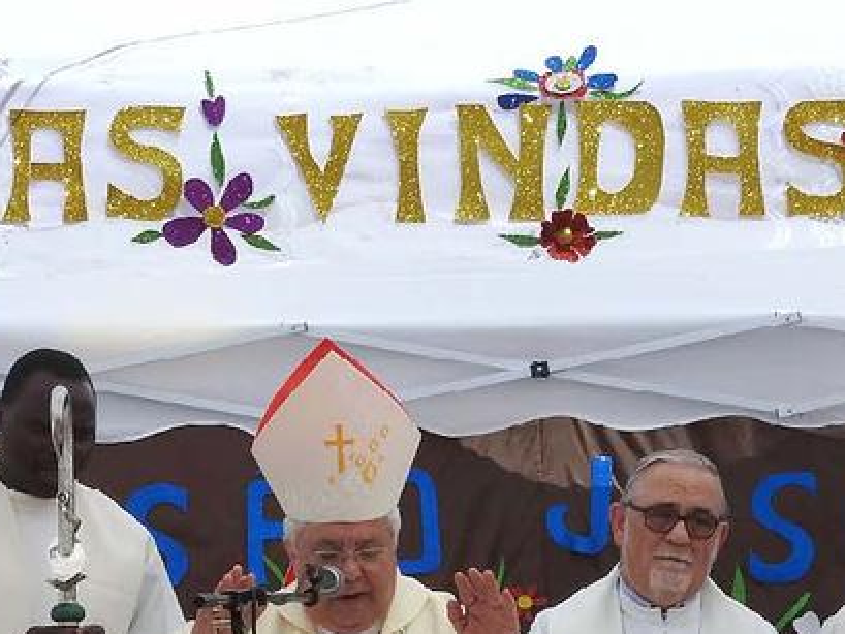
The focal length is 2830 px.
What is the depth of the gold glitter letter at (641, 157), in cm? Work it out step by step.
Endpoints: (620, 100), (620, 215)
Real size ≈ 27.0 cm
Size in pixels = 215 - 100 = 115 px
Depth = focal length · real size / size in pixels = 2830 · 27.0 / 115 = 664.4 cm
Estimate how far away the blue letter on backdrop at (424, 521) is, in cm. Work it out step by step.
Endpoints: (427, 470), (418, 577)
Real size ≈ 38.6 cm
Size in pixels = √((427 - 418)² + (577 - 470)²) = 107 px
Depth = focal length · real size / size in pixels = 2830 · 38.6 / 107 = 1020.9 cm
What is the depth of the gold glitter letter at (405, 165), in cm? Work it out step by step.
Endpoints: (405, 109), (405, 224)
Real size ≈ 27.3 cm
Size in pixels = 224 - 109 = 115 px
Depth = focal length · real size / size in pixels = 2830 · 27.3 / 115 = 671.8 cm
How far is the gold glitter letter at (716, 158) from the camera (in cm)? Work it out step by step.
Endpoints: (707, 101), (707, 216)
Real size ≈ 26.8 cm
Size in pixels = 216 - 101 = 115 px
Depth = focal length · real size / size in pixels = 2830 · 26.8 / 115 = 659.5 cm
